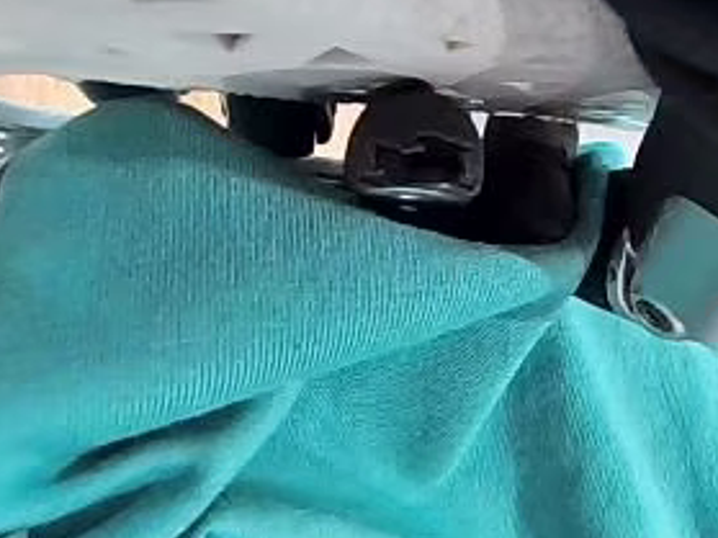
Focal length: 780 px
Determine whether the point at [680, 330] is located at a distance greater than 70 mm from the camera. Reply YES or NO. YES.
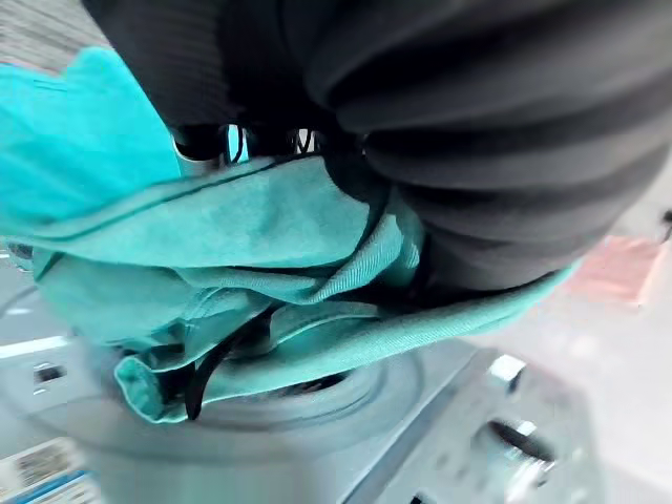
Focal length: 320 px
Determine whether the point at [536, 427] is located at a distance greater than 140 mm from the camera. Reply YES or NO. YES.
